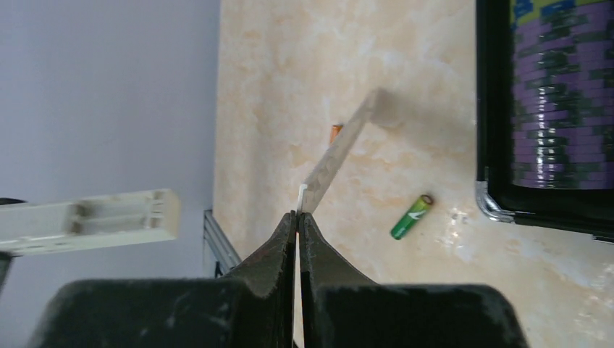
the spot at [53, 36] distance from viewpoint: 50.5cm.
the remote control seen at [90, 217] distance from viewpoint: 19.7cm.
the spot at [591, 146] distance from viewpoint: 11.2cm.
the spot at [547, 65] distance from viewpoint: 11.9cm.
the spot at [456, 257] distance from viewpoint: 20.8cm.
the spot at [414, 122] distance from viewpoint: 22.9cm.
